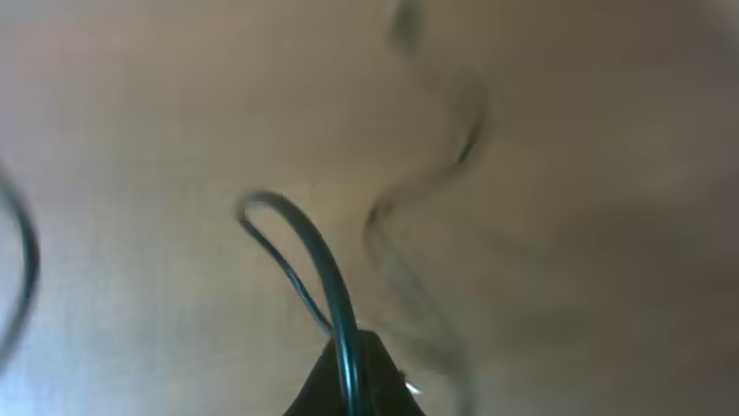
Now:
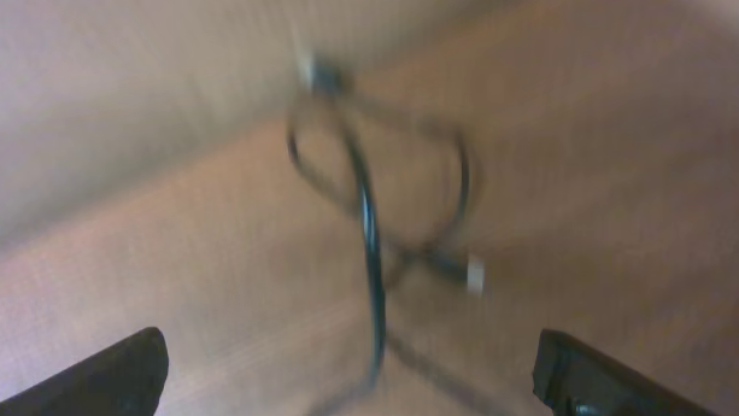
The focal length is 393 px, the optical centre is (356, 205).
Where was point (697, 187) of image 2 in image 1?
[688, 109]
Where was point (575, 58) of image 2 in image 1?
[628, 9]
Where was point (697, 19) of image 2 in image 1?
[716, 9]
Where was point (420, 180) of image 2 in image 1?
[507, 50]
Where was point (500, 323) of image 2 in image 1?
[547, 149]
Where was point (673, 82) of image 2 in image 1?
[689, 44]
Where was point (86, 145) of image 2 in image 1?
out of view
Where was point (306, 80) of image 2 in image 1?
out of view
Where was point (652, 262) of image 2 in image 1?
[650, 142]
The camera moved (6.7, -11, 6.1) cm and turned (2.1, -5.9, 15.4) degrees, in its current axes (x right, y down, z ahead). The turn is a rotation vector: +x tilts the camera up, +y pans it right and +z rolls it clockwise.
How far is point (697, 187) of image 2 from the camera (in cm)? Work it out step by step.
In image 1: (688, 109)
Lens distortion: small
With the camera's turn undone = (688, 109) rotated by (-2.1, 5.9, -15.4) degrees = (718, 19)
Disparity in y = 19 - 187 = -168 px
Pixels from centre = 19 - 205 = -186 px
Depth = (focal length * move down - pixels from centre * move ahead) / disparity = (393 * (-11) - (-186) * 6.1) / (-168) = (-4323 - (-1134.6)) / (-168) = -3188.4 / (-168) = 19.0 cm
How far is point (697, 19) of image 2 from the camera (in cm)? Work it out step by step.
In image 1: (716, 9)
Lens distortion: small
With the camera's turn undone = (716, 9) rotated by (-2.1, 5.9, -15.4) degrees = (717, -92)
Disparity in y = -92 - 19 = -111 px
Pixels from centre = -92 - 205 = -297 px
Depth = (focal length * move down - pixels from centre * move ahead) / disparity = (393 * (-11) - (-297) * 6.1) / (-111) = (-4323 - (-1811.7)) / (-111) = -2511.3 / (-111) = 22.6 cm
